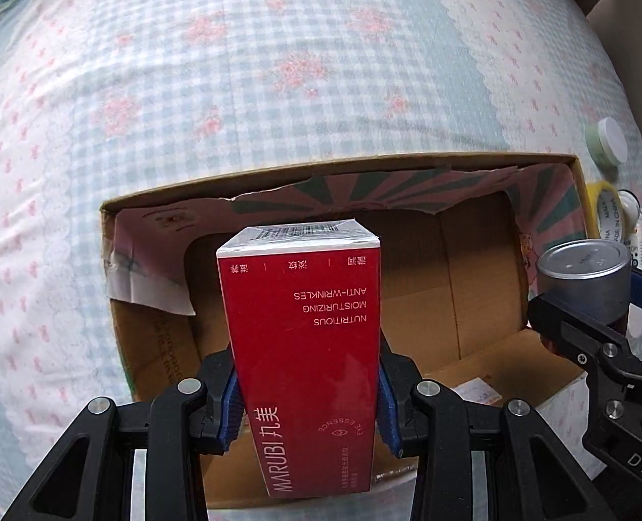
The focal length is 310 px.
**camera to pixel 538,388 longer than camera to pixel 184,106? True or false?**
false

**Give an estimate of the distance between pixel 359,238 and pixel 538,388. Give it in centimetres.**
19.9cm

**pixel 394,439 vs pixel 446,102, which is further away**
pixel 446,102

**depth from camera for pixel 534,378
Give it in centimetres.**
18.0cm

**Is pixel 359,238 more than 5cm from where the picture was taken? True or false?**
true

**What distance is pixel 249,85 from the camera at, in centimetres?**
23.1cm

